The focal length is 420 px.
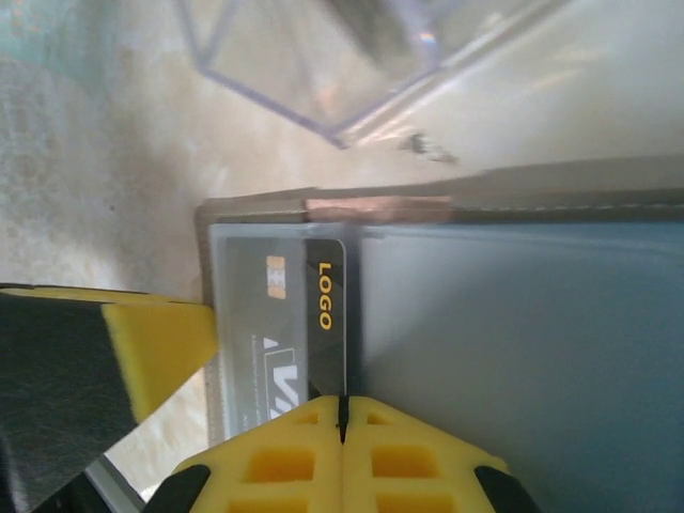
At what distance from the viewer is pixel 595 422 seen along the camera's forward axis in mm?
71

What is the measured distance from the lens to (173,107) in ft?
0.505

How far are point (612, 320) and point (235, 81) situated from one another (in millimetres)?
116

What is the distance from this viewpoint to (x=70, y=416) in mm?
111

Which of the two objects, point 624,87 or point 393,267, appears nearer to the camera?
point 624,87

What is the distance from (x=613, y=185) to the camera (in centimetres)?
6.7

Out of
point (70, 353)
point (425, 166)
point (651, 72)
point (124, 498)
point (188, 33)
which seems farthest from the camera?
point (124, 498)

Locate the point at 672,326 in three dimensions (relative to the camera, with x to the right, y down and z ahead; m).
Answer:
(0.050, 0.010, 0.062)

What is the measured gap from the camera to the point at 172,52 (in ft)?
0.486

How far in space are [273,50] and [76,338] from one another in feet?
0.307

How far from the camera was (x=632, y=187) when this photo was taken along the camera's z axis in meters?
0.065

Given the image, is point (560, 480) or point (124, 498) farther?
point (124, 498)

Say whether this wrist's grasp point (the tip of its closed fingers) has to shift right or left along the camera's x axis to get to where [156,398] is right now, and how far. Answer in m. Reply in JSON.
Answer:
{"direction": "left", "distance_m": 0.054}

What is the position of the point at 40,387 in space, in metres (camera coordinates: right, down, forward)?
(-0.079, 0.033, 0.108)

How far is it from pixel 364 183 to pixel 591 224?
49 millimetres

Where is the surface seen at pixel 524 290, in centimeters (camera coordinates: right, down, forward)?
(3.3, 0.5, 7.7)

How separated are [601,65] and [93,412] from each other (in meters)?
0.138

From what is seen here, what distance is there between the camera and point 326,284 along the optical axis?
0.341 ft

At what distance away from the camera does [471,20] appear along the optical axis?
0.077 meters

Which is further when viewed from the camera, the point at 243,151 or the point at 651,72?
the point at 243,151

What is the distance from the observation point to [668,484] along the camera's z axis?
0.215 ft

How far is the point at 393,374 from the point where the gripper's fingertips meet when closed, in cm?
1.5

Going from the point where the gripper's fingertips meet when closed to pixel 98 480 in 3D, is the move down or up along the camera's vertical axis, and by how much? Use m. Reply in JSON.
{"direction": "down", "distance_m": 0.130}

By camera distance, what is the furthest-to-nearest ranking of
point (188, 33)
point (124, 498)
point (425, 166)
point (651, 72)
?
point (124, 498) → point (188, 33) → point (425, 166) → point (651, 72)

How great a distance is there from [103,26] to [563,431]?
0.225 m

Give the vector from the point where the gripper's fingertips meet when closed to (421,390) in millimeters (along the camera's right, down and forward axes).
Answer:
(17, -6, 0)
